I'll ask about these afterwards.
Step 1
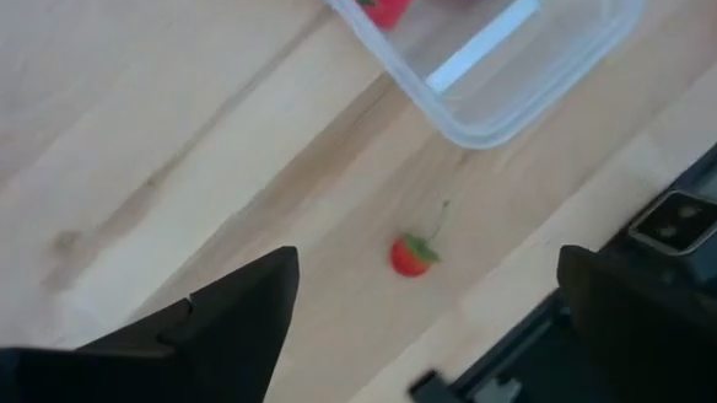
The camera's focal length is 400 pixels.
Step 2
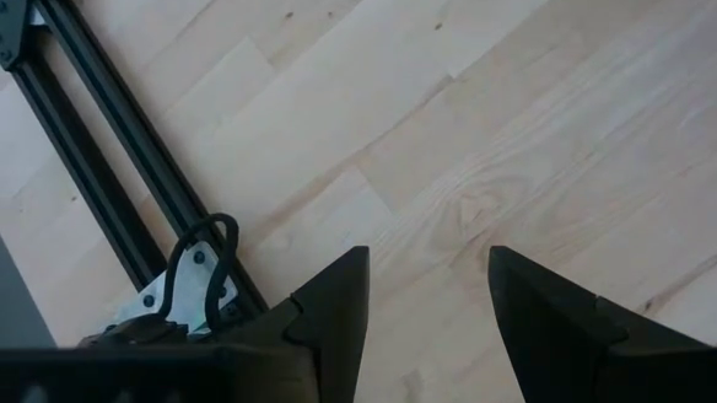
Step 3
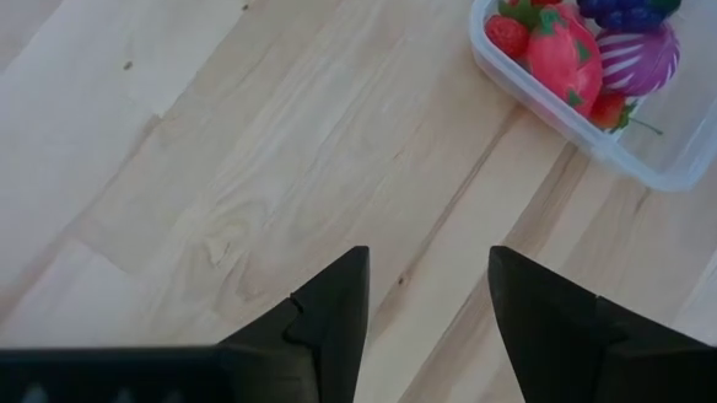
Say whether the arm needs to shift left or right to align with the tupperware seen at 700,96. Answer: right
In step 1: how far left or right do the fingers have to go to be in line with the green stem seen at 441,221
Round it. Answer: 2 cm right
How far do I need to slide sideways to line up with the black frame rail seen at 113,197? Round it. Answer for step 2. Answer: 24 cm left
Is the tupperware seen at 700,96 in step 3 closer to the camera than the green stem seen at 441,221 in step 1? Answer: no
